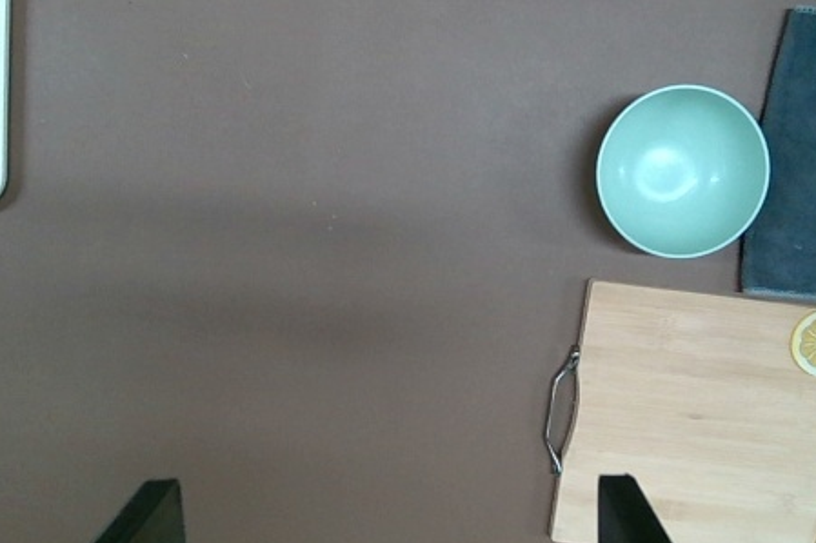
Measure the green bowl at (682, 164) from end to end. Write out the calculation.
Real size ≈ 13.5 cm
Edge pixels: (683, 84), (683, 256)
Apparent size = 256 − 84 = 172 px
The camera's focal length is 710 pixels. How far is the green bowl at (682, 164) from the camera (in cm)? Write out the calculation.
Distance from the camera = focal length × real size ÷ apparent size = 710 × 13.5 ÷ 172 = 55.7 cm
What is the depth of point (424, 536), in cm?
63.0
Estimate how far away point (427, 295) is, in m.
0.606
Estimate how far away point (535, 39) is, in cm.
58.0
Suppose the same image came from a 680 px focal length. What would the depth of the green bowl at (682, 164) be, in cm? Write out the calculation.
Distance from the camera = focal length × real size ÷ apparent size = 680 × 13.5 ÷ 172 = 53.4 cm
